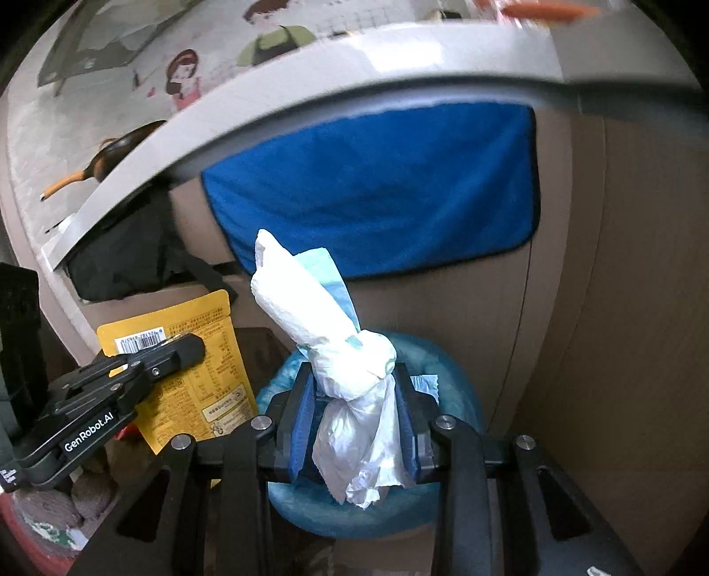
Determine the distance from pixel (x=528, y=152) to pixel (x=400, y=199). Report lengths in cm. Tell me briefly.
~14 centimetres
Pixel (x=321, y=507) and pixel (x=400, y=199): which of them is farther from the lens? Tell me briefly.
Pixel (x=400, y=199).
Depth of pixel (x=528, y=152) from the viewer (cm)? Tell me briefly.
Roughly 19 centimetres from the viewpoint.
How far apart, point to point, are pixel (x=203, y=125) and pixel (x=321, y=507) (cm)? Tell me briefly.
It comes to 38 centimetres.
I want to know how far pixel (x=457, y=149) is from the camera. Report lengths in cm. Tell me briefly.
I'd estimate 20 centimetres.
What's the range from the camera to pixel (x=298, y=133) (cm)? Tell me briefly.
22 centimetres, roughly.
